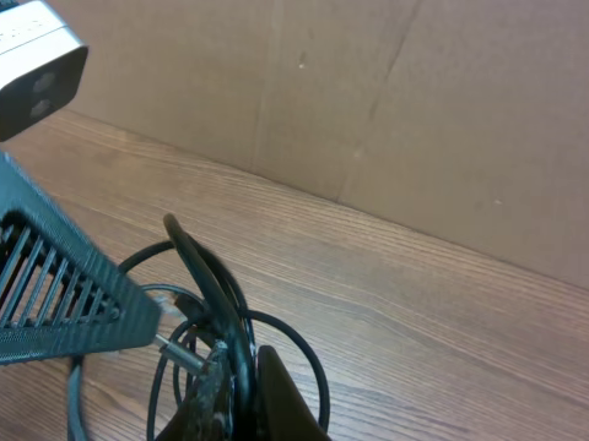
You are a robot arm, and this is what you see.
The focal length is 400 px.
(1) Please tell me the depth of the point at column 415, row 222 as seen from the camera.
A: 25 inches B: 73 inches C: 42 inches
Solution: A
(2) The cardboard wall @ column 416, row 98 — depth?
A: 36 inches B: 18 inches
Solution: B
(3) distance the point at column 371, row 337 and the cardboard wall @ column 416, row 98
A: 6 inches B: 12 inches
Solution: B
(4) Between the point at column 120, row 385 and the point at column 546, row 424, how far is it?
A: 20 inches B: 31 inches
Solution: A
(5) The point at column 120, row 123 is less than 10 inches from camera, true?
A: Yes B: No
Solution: B
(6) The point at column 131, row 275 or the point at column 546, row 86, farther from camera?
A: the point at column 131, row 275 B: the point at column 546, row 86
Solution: A
